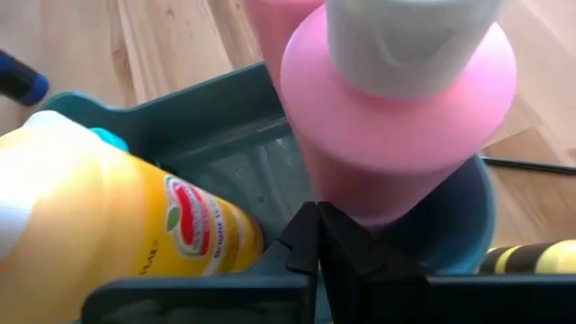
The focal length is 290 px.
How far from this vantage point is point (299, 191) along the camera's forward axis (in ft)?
0.648

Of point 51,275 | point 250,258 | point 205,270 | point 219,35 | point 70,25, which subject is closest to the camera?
point 51,275

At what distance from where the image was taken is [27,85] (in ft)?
0.845

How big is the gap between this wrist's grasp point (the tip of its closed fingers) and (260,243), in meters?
0.080

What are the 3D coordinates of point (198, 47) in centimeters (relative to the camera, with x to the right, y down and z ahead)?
(-8.5, -10.3, 26.0)

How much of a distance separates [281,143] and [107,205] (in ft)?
0.495

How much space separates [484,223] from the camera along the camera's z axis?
101mm

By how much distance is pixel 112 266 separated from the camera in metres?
0.067

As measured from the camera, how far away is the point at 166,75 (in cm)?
25.5

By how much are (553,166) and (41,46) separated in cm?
45.1

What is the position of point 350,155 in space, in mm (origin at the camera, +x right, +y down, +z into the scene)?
(11, -1, 58)

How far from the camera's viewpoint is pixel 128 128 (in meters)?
0.191

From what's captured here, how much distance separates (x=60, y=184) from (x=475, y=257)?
12.0 centimetres

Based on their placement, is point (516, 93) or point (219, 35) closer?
point (516, 93)

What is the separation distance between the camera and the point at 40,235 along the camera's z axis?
5.8cm

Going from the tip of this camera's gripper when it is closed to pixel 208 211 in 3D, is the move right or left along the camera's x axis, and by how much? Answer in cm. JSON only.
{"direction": "left", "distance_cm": 4.4}

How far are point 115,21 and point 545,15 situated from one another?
37.3 cm

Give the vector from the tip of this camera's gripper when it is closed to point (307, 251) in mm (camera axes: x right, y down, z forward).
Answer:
(-7, 2, -42)

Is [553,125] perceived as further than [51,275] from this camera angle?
Yes

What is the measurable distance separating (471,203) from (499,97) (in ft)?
0.216

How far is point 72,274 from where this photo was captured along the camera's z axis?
6.0 centimetres

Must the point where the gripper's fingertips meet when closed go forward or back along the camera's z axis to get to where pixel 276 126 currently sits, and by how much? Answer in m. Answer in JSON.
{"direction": "forward", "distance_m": 0.107}

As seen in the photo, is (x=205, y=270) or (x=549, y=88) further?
(x=549, y=88)

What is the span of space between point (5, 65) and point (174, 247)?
0.902 ft

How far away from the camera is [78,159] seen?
0.216 ft

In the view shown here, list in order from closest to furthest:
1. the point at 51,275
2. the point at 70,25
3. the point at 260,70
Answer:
the point at 51,275 → the point at 260,70 → the point at 70,25

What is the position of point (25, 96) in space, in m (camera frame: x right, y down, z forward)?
(-0.243, -0.059, 0.262)
